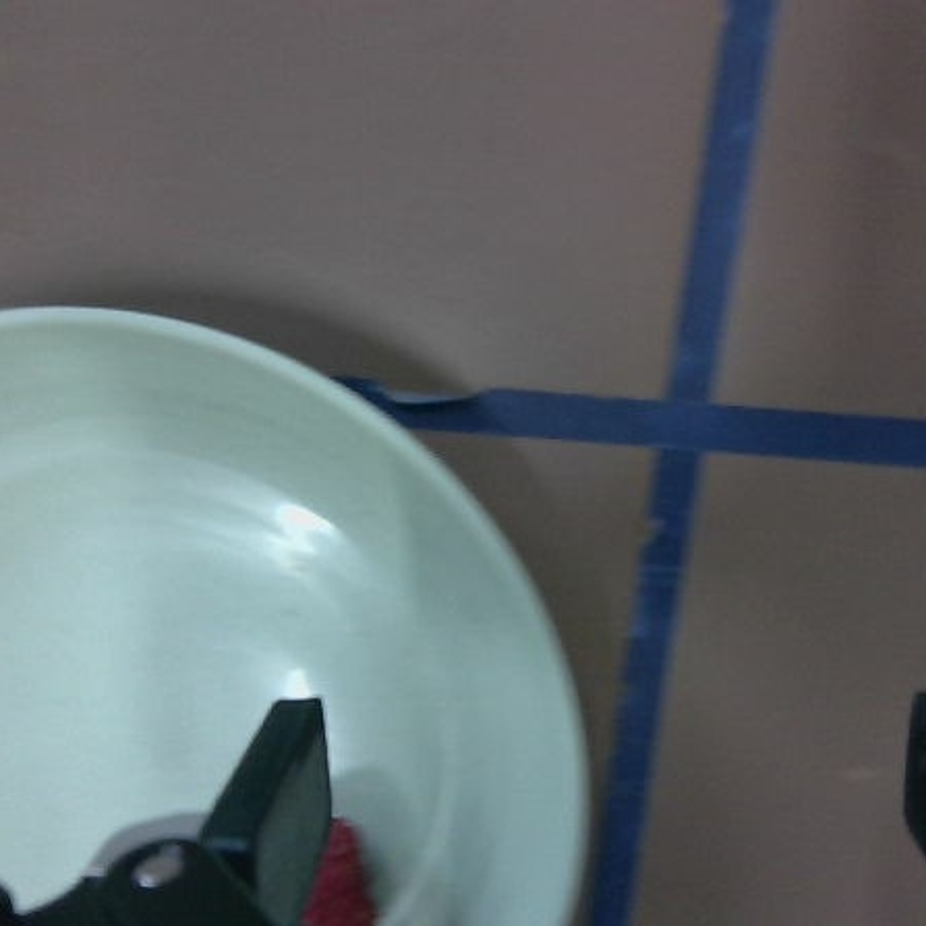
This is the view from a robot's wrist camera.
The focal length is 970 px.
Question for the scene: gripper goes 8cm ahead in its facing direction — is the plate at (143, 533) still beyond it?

No

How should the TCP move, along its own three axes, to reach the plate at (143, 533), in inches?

left by 3.8; up by 0.8; forward by 1.8

